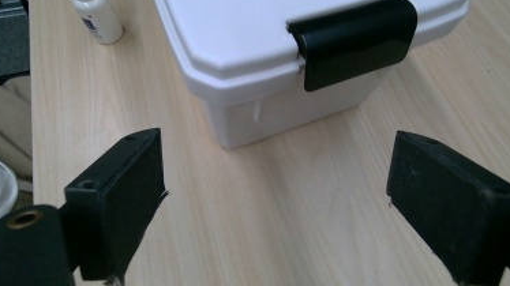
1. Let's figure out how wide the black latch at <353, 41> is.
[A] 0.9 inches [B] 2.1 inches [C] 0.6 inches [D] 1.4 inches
D
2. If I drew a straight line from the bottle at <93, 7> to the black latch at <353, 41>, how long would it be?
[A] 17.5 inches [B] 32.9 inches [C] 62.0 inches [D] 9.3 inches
D
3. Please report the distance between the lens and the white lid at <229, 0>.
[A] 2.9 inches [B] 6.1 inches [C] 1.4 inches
B
